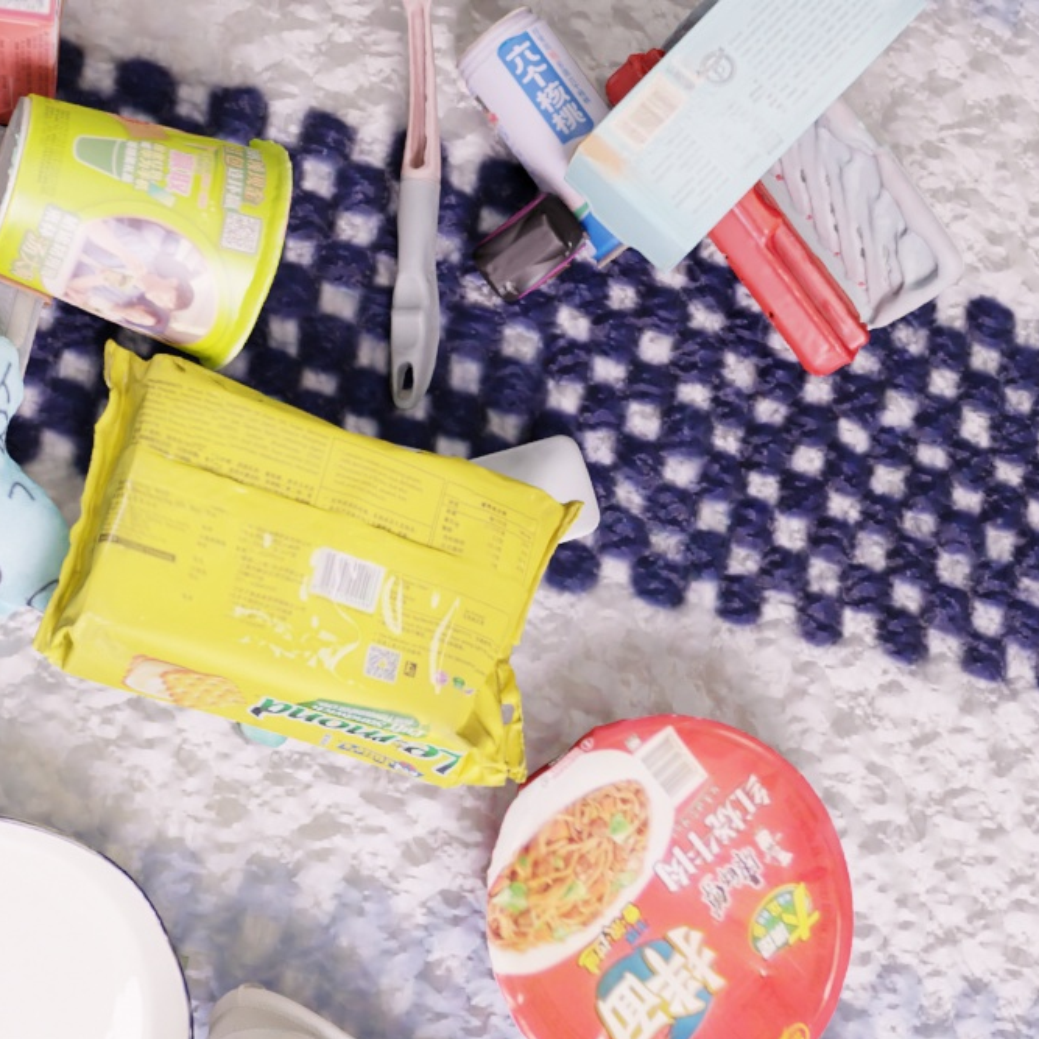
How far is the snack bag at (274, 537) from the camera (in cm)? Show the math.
Edge pixels: (78, 502), (521, 634)
Physical span: about 21.8 cm
Apparent span = sqrt((521 - 78)^2 + (634 - 502)^2) = 462 px
Focal length: about 1430 px
Distance from the camera = focal length * physical span / apparent span = 1430 * 21.8 / 462 = 67.5 cm
